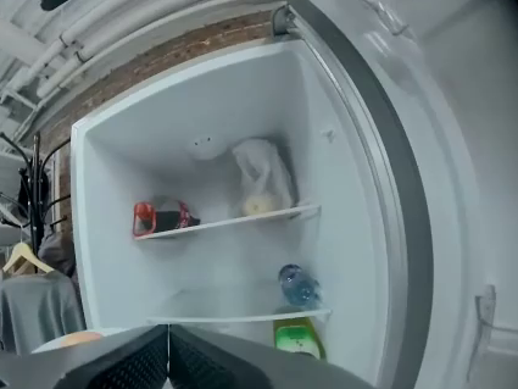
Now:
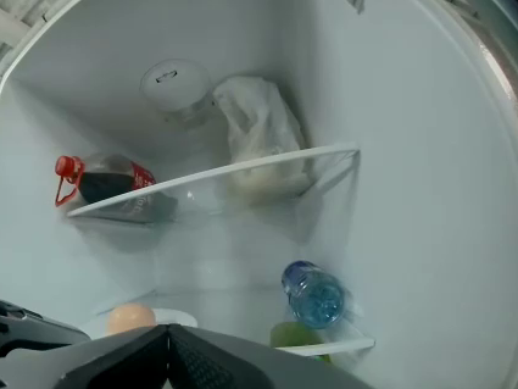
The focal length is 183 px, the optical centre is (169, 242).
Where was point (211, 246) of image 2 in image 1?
[226, 254]
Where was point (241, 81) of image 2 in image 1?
[253, 144]
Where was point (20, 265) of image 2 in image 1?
[113, 275]
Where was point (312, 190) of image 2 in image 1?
[298, 217]
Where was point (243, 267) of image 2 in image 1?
[249, 269]
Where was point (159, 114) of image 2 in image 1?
[191, 160]
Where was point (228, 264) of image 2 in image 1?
[239, 267]
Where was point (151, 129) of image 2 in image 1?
[183, 168]
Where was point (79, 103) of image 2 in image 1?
[136, 154]
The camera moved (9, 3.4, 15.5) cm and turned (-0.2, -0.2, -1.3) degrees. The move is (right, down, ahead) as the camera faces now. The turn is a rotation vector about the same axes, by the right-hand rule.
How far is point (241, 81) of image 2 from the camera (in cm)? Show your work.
In image 1: (253, 144)
Lens distortion: too large to triangulate
Depth ≈ 23.4 cm
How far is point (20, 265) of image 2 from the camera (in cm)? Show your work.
In image 1: (113, 275)
Lens distortion: too large to triangulate
Depth ≈ 21.2 cm
